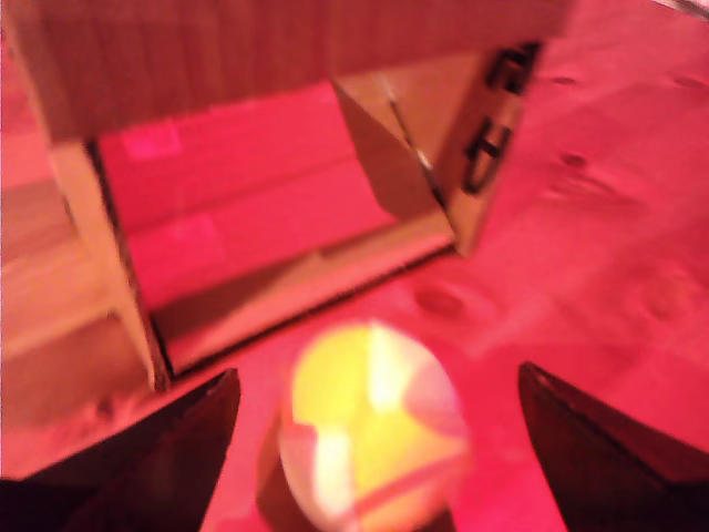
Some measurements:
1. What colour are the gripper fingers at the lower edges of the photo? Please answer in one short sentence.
The gripper fingers are black.
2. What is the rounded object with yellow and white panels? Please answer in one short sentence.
It is a small ball that resembles a footbag.
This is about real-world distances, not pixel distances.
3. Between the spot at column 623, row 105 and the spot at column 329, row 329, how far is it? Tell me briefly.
About 29.1cm.
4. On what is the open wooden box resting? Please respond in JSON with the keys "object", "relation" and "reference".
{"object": "open wooden box", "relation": "on", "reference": "wooden surface"}
